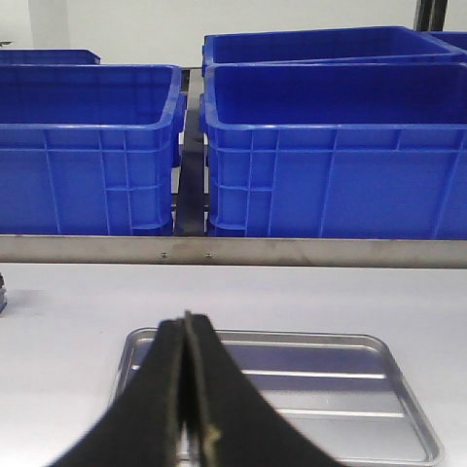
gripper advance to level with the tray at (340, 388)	22 centimetres.
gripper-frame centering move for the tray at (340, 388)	Right: 13 centimetres, down: 19 centimetres.
